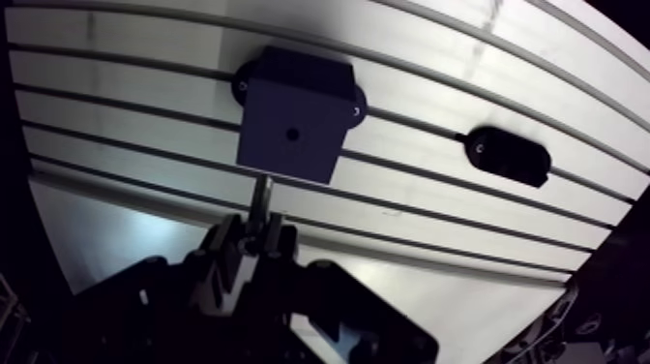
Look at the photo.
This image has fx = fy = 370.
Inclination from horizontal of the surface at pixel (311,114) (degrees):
2
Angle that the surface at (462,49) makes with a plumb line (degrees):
90
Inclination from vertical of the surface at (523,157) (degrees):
21
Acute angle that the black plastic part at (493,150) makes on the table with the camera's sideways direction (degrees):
2
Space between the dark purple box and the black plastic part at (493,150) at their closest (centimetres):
12.7
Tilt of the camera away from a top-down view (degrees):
39
